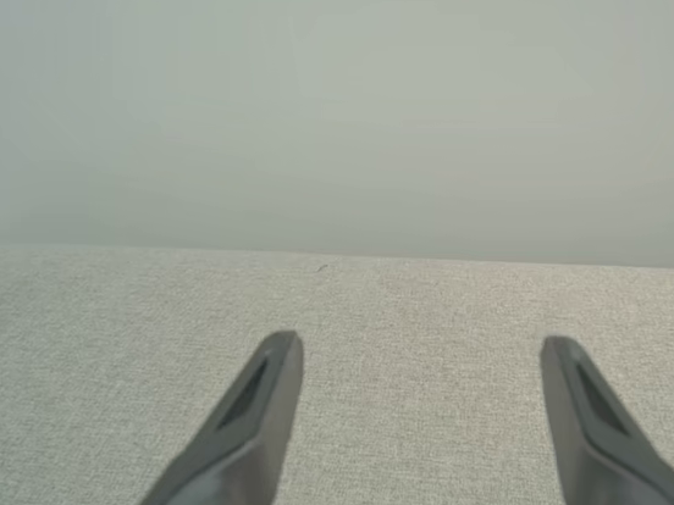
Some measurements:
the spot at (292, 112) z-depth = 69.8cm
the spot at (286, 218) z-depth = 77.4cm
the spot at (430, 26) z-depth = 60.8cm
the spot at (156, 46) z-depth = 70.5cm
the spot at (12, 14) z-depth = 73.4cm
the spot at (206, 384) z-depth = 37.0cm
